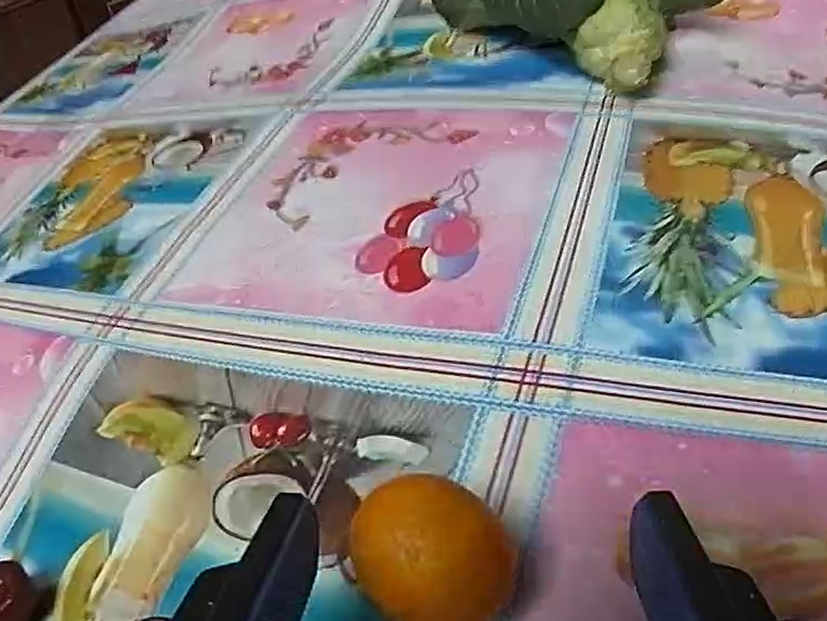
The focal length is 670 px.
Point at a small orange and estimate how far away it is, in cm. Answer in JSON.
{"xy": [432, 557], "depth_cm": 10.9}
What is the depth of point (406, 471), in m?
0.154
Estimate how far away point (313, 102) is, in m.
0.299
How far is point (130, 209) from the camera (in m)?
0.260
